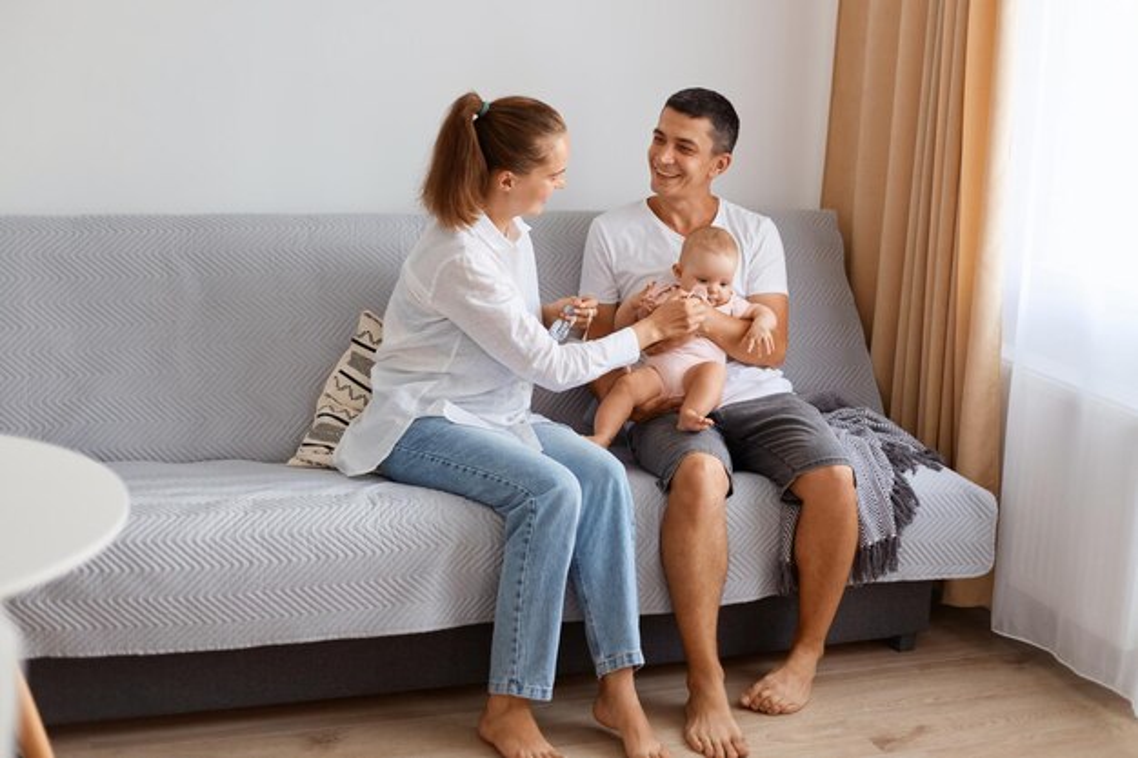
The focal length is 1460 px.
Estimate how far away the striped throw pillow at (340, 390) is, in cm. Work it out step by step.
Edge pixels: (380, 317), (304, 467)
Real span: about 32.0 cm
Apparent span = sqrt((380 - 304)^2 + (467 - 317)^2) = 168 px
Depth = focal length * real span / apparent span = 1460 * 32.0 / 168 = 278.1 cm
